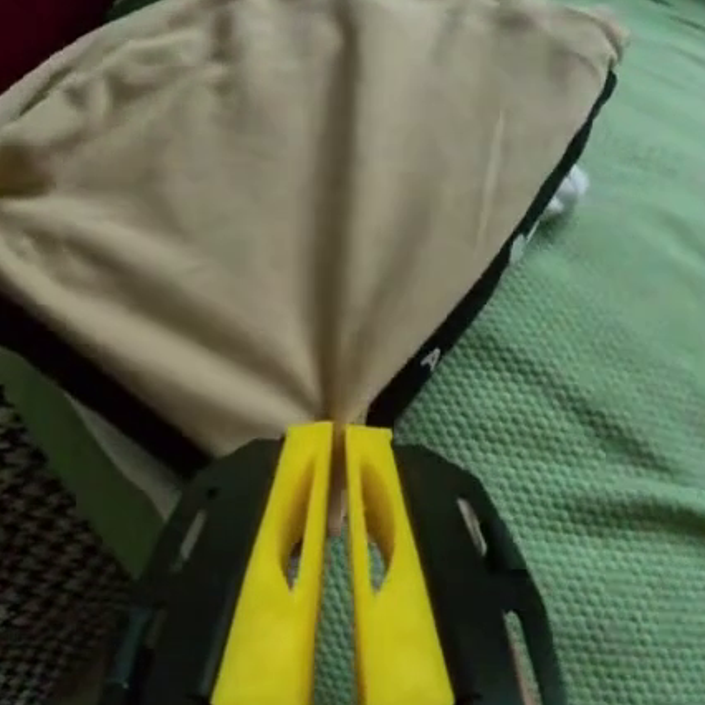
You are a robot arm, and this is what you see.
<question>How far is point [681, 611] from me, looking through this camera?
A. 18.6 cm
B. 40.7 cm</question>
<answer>A</answer>
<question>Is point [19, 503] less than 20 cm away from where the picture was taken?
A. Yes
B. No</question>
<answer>B</answer>
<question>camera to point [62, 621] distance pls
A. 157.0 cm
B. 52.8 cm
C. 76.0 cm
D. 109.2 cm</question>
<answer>B</answer>
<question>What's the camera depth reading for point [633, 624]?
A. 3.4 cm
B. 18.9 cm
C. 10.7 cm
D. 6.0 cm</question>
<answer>B</answer>
